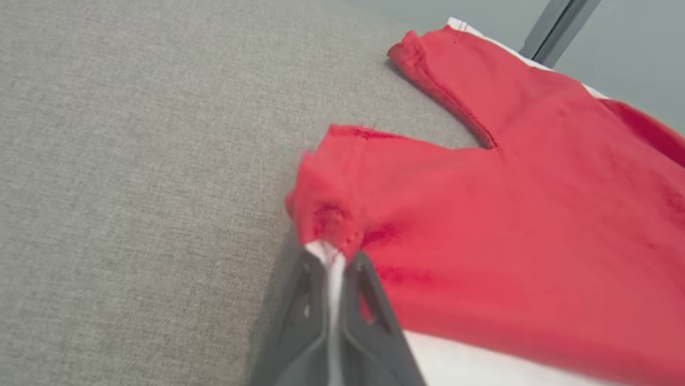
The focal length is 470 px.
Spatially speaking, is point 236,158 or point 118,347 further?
point 236,158

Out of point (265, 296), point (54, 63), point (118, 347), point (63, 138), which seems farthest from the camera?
point (54, 63)

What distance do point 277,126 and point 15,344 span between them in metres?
0.14

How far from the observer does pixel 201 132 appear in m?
0.21

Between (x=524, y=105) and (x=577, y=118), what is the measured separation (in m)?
0.03

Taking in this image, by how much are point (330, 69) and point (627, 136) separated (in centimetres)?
20.1

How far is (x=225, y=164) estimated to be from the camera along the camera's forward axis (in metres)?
0.20

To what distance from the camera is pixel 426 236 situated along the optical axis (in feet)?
0.59

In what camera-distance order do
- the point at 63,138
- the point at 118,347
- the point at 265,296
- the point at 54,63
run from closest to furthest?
the point at 118,347 → the point at 265,296 → the point at 63,138 → the point at 54,63

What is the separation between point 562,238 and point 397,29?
22.5 cm

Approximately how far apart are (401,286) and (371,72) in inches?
6.80

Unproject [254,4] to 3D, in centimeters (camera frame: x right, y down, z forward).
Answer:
(-5.9, -12.6, 32.2)

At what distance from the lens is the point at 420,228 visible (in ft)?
0.59

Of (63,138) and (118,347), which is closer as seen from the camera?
(118,347)

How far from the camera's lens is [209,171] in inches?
7.62

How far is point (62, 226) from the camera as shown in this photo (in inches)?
6.23

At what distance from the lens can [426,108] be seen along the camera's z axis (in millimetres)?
281

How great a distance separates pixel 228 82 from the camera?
24.0 centimetres

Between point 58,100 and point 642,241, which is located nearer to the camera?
point 58,100

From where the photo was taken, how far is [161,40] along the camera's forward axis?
0.25 m

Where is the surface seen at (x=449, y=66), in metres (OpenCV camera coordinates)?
(0.069, -0.081, 0.308)

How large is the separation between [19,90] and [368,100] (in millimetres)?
166

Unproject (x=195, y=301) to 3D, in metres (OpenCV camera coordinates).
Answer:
(-0.049, 0.036, 0.154)
